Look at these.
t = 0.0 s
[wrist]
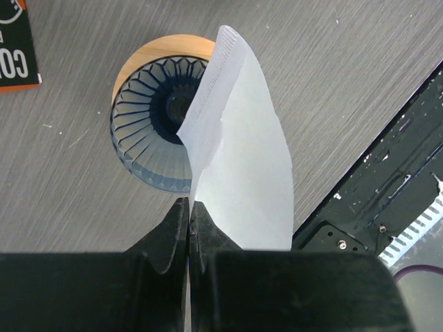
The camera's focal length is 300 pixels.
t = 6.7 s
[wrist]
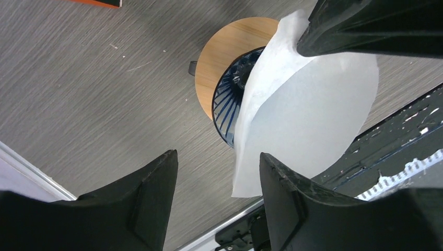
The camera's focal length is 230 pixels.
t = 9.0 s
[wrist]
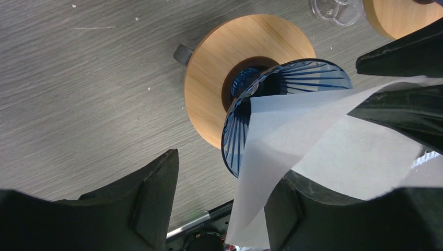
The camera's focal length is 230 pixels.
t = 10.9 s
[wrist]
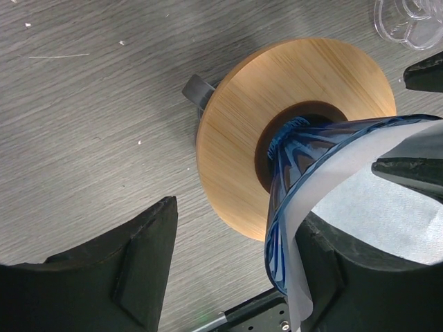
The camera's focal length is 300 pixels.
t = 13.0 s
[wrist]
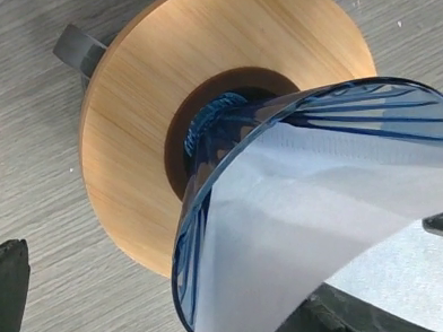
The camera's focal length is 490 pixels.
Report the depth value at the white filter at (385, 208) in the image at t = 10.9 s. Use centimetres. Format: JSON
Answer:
{"estimate_cm": 13.1}
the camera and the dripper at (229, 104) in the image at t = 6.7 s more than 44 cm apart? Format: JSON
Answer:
{"estimate": false}
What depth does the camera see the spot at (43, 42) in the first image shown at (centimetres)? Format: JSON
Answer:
{"estimate_cm": 31.4}
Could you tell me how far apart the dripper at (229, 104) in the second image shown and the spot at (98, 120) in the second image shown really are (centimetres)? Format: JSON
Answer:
{"estimate_cm": 24.7}
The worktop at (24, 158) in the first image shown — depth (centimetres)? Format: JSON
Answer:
{"estimate_cm": 35.4}
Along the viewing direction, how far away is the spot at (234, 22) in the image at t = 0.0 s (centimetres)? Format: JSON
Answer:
{"estimate_cm": 31.7}
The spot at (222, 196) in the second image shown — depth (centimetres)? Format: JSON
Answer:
{"estimate_cm": 40.4}
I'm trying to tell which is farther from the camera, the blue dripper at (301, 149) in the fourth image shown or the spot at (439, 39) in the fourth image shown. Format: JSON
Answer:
{"estimate": "spot at (439, 39) in the fourth image shown"}
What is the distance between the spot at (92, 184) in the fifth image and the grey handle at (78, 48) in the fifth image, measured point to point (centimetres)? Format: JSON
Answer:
{"estimate_cm": 5.1}
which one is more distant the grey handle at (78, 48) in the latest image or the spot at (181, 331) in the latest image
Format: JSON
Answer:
{"estimate": "spot at (181, 331) in the latest image"}
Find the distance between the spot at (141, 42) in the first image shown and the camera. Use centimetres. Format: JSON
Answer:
{"estimate_cm": 31.9}
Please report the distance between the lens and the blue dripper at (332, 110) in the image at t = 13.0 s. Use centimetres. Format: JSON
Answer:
{"estimate_cm": 14.5}
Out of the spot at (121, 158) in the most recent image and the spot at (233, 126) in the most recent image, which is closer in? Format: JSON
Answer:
{"estimate": "spot at (233, 126) in the most recent image"}
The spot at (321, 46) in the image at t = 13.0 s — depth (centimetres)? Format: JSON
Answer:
{"estimate_cm": 18.5}
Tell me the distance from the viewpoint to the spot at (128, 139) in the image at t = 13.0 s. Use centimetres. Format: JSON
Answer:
{"estimate_cm": 16.8}
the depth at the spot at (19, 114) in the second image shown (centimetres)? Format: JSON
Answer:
{"estimate_cm": 33.4}
